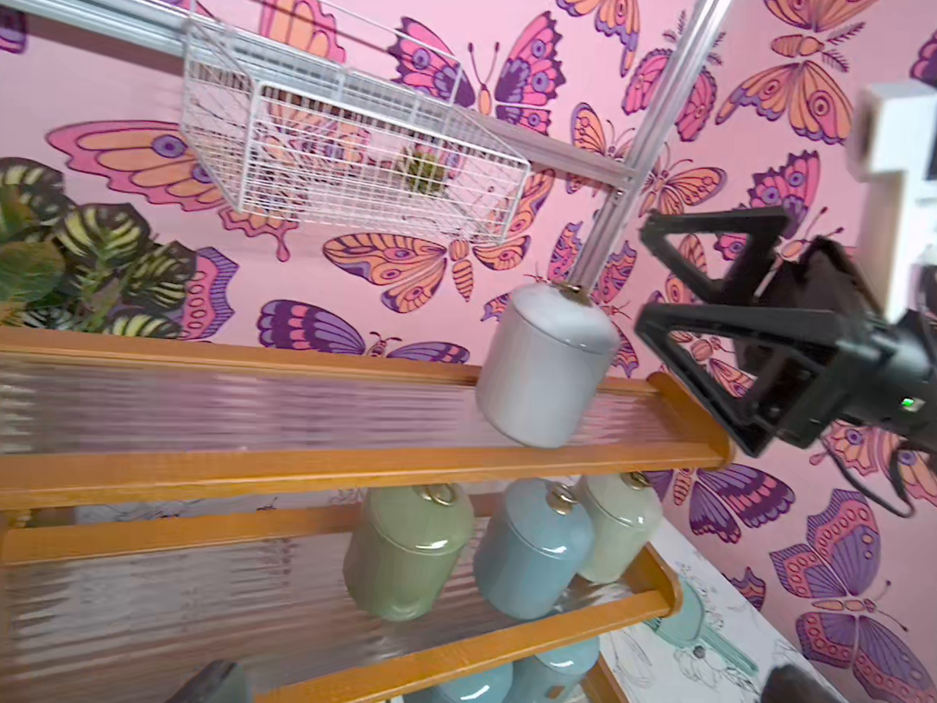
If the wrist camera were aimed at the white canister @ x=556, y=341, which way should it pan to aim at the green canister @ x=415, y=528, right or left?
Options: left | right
left
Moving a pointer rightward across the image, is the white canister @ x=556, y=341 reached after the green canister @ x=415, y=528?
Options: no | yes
yes
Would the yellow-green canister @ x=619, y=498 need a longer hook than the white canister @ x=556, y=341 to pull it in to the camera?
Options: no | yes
yes
